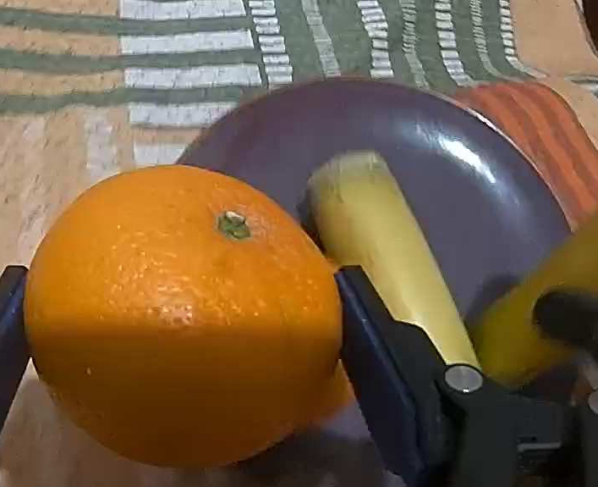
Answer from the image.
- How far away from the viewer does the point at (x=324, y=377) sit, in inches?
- 4 in.
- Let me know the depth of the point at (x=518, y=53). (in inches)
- 14 in.
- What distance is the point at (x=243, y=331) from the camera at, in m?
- 0.09 m.
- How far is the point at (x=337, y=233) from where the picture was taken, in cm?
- 19 cm.
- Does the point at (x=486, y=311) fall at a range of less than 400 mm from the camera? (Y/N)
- Y.
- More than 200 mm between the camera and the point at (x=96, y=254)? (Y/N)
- N.
